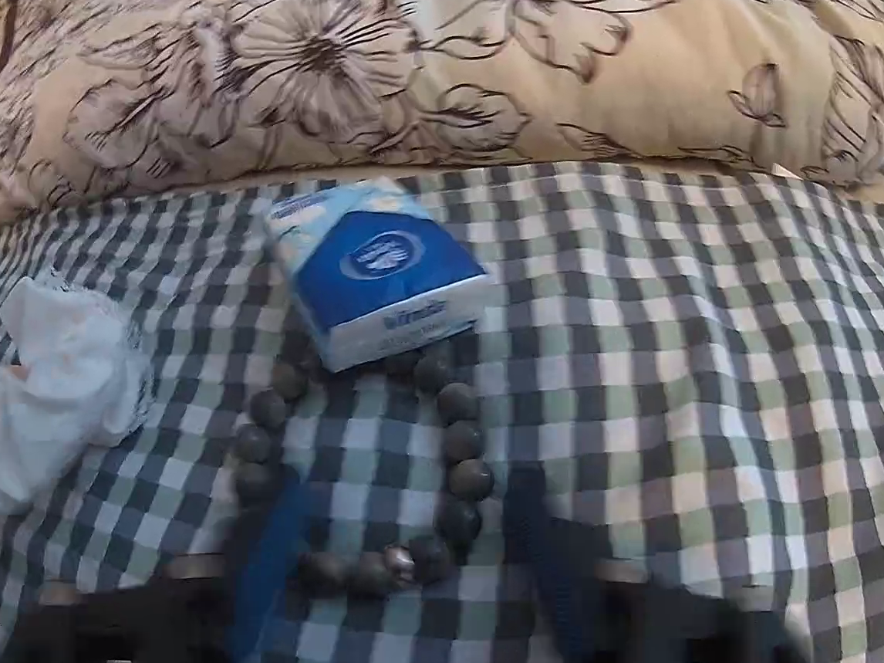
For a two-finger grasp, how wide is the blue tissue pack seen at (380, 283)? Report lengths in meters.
Roughly 0.052 m
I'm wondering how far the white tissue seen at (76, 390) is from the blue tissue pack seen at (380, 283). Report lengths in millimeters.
Roughly 97 mm
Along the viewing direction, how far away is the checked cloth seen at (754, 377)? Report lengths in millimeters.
Roughly 121 mm
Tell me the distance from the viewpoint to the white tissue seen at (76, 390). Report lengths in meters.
Roughly 0.117 m
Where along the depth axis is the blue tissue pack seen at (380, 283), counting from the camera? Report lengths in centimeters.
Roughly 13.1 cm
